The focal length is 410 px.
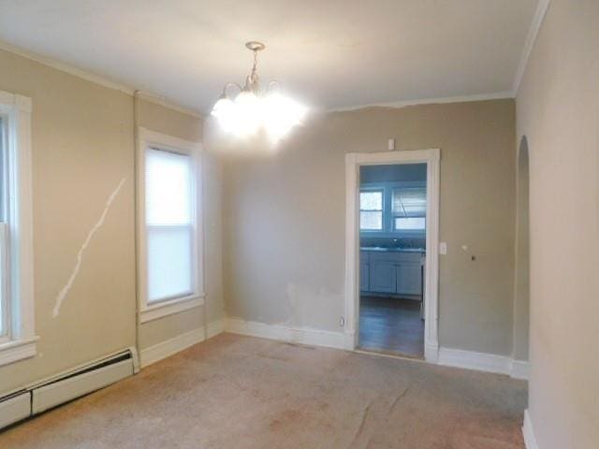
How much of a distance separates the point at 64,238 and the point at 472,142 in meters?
3.61

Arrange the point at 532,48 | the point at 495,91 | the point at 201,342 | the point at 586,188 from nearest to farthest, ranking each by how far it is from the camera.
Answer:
the point at 586,188, the point at 532,48, the point at 495,91, the point at 201,342

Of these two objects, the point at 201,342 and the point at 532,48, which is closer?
the point at 532,48

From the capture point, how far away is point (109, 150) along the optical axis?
3.52m

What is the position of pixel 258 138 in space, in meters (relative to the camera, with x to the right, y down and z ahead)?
(-0.47, -0.99, 4.75)

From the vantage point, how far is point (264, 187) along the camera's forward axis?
15.6 feet

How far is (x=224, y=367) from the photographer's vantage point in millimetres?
3861

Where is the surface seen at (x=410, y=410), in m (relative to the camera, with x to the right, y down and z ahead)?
(0.82, 1.37, 3.03)

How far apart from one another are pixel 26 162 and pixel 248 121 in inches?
65.3

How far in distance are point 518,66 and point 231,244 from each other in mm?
3422

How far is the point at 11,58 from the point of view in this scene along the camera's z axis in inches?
110

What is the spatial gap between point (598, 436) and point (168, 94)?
3879mm

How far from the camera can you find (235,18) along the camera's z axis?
2.37 meters

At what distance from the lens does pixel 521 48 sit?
108 inches

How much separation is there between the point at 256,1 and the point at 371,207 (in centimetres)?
580

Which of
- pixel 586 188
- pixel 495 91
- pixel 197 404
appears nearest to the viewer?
pixel 586 188

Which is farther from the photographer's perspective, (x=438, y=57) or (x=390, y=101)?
(x=390, y=101)

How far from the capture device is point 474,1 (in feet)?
7.09

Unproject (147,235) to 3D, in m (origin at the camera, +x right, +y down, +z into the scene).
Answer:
(-1.47, 0.10, 3.96)

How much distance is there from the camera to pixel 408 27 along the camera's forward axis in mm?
2461

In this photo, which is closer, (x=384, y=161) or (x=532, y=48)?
(x=532, y=48)

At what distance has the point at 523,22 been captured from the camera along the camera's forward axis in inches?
94.1

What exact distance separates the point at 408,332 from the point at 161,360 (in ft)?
9.33
